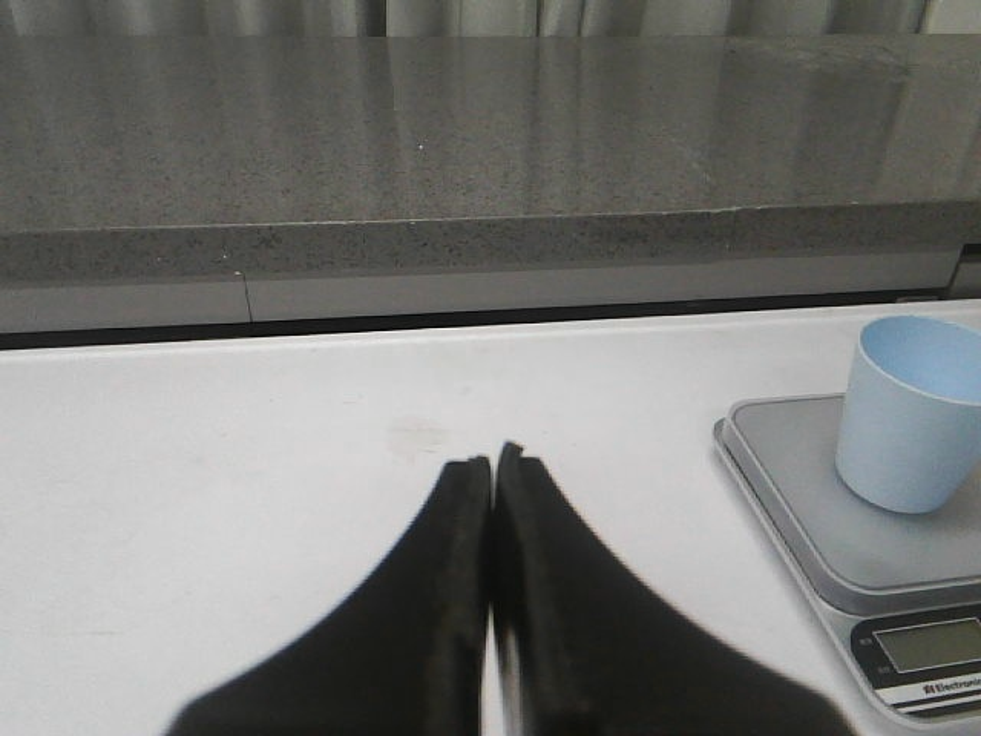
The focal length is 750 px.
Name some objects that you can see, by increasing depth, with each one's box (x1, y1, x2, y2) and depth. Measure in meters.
- gray digital scale: [716, 396, 981, 736], 0.354 m
- light blue cup: [835, 316, 981, 514], 0.356 m

